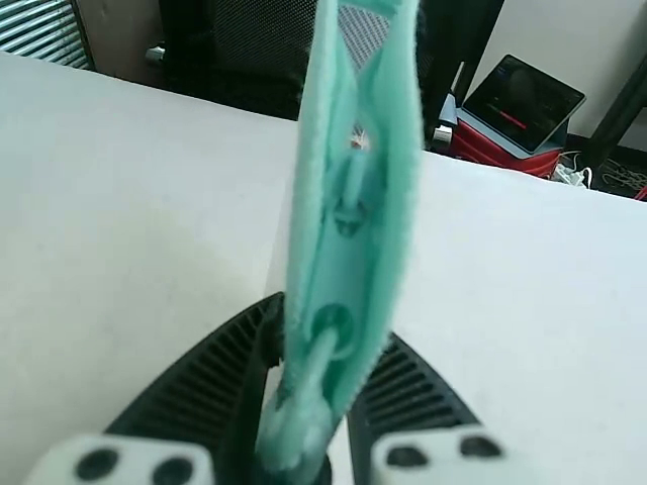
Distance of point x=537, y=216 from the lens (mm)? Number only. 424
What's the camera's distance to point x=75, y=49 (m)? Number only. 1.030
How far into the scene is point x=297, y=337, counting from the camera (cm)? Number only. 9.2
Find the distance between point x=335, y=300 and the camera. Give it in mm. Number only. 91
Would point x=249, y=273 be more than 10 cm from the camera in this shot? yes
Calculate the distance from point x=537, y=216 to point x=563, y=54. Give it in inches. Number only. 73.1
